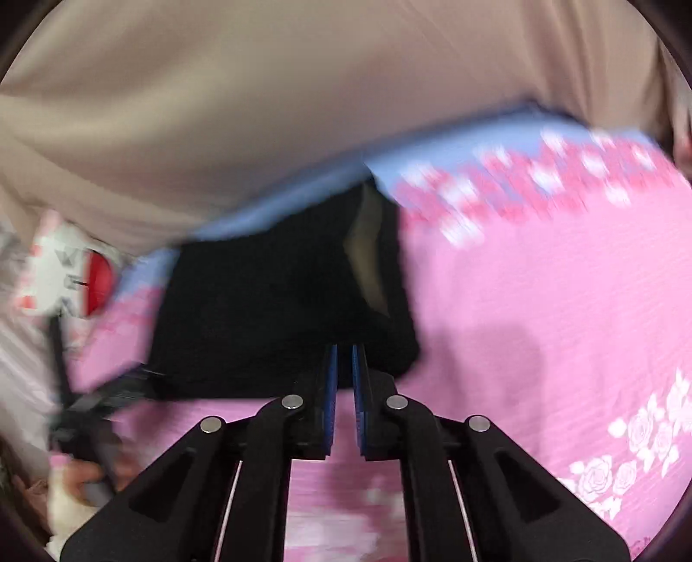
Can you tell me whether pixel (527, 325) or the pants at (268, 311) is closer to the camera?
Pixel (527, 325)
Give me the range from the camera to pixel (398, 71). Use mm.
184 mm
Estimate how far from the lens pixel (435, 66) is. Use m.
0.176 m
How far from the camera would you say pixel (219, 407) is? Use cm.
19.1 cm
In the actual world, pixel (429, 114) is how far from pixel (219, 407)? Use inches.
13.8 in
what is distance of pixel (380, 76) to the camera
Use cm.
19.0 cm
